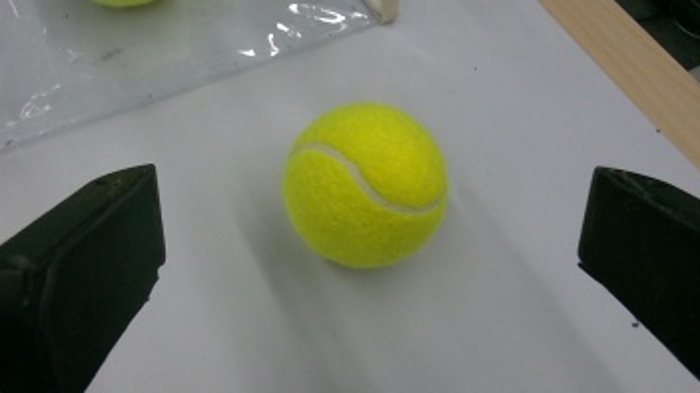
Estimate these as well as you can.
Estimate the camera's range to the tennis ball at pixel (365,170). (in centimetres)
14.9 cm
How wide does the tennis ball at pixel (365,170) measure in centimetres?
6.0 cm
